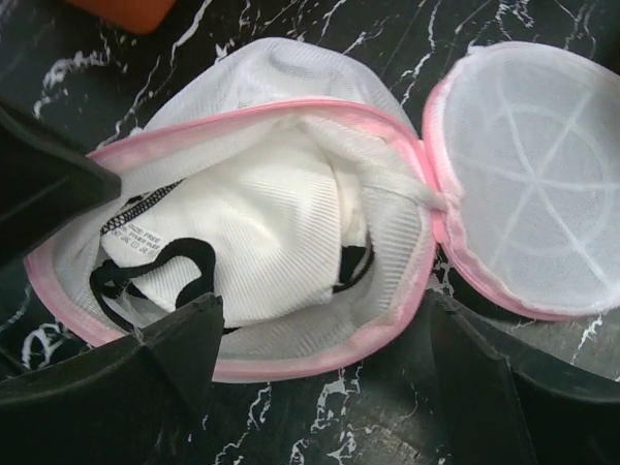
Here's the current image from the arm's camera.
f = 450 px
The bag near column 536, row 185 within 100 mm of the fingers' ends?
No.
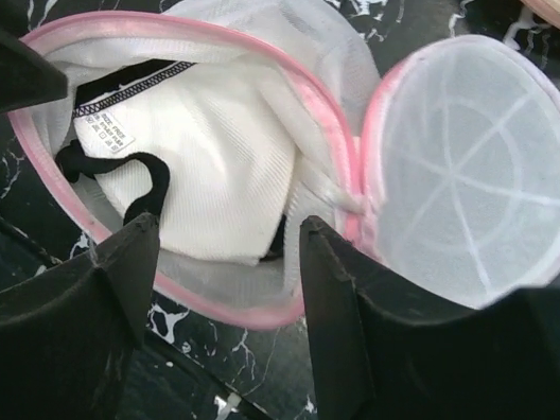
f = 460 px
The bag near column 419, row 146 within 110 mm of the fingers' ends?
No.
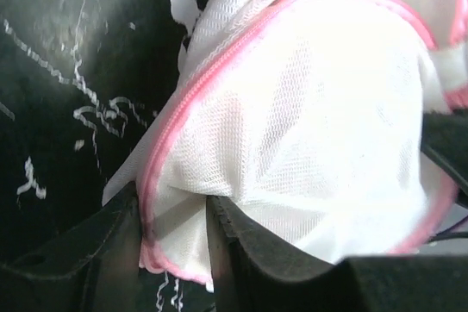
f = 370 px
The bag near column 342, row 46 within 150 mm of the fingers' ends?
Yes.
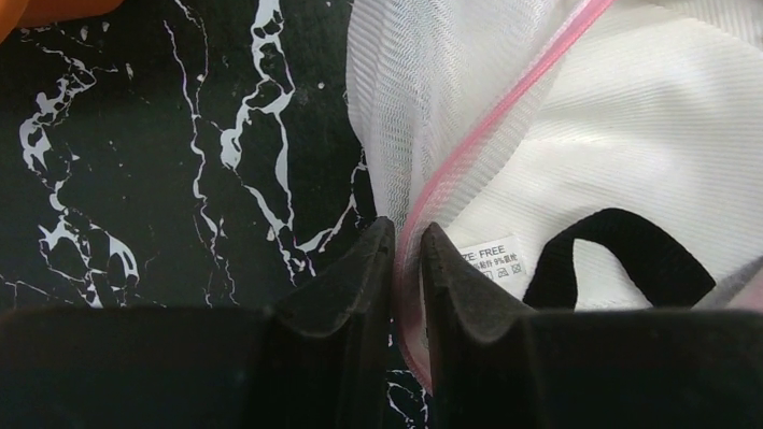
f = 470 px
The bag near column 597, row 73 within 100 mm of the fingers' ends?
Yes.
